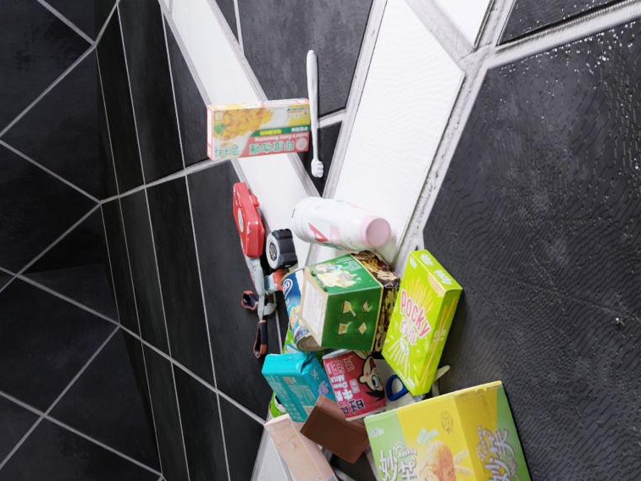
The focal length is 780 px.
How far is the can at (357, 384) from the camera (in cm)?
106.2
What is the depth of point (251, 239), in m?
1.42
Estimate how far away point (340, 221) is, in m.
1.02
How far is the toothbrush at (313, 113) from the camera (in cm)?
113.0
